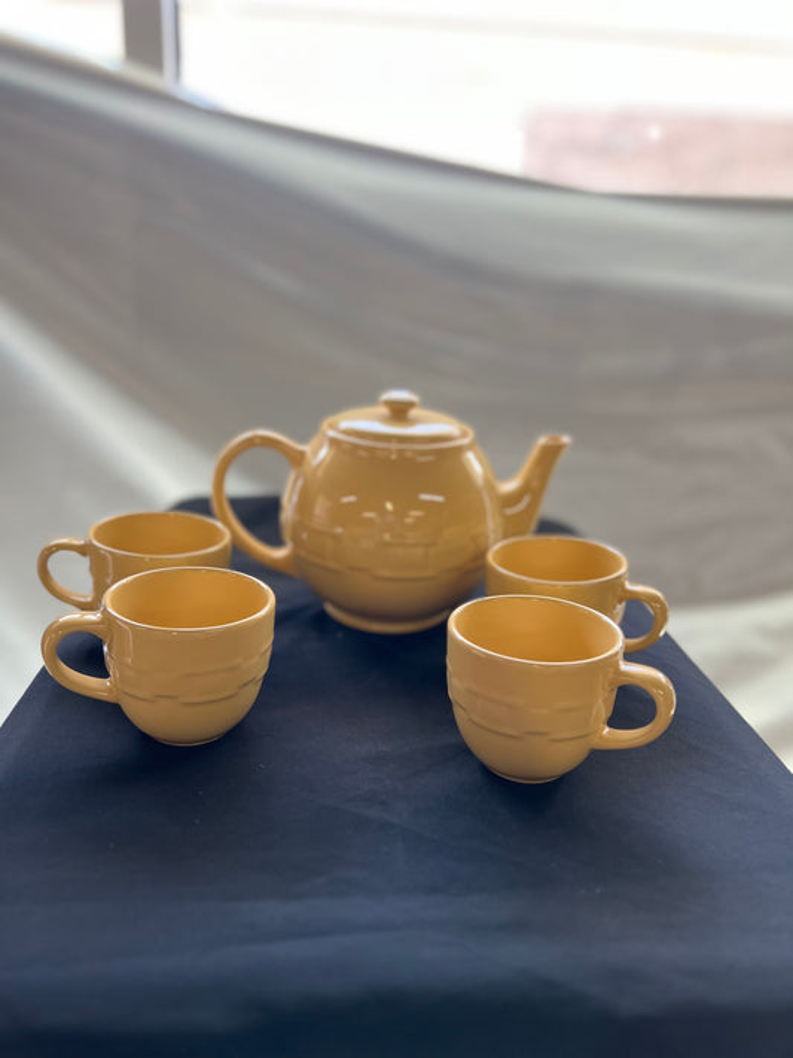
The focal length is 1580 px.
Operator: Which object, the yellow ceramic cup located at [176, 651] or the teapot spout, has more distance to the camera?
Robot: teapot spout
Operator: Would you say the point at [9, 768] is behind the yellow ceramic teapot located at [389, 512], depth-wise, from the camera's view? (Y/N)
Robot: N
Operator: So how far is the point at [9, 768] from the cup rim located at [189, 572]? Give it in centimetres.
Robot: 15.6
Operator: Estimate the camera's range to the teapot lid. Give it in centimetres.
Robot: 103.8
